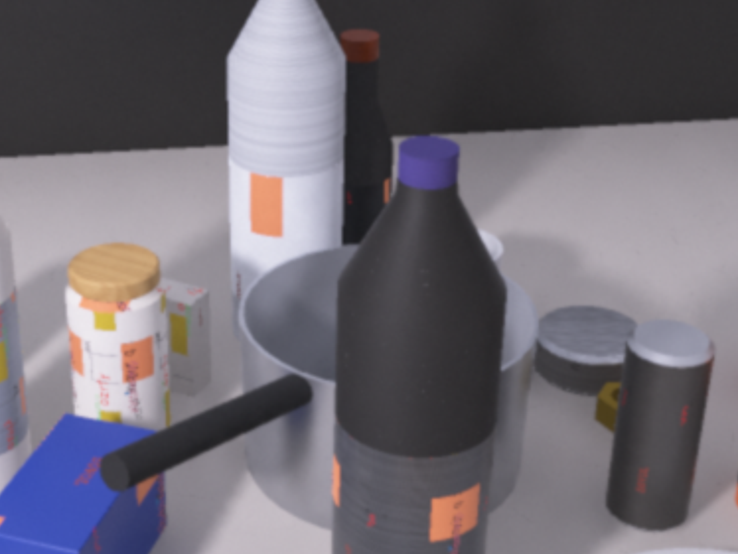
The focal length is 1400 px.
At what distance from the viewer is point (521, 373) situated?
91.3 cm

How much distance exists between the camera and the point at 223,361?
1.101 meters

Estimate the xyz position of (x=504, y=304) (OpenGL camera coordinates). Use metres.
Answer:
(0.068, -0.014, -0.723)

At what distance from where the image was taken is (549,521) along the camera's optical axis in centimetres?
94.2

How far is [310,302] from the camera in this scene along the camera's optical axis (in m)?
1.037

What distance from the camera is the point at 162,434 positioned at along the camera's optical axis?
0.771 meters

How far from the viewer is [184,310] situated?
1.020m

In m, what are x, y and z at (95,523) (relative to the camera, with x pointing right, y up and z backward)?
(-0.157, -0.142, -0.800)

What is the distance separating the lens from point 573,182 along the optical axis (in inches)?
55.92

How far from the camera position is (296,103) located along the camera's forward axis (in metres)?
1.013

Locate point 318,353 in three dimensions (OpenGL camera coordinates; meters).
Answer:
(-0.038, -0.058, -1.061)

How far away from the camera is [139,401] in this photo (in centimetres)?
95.1
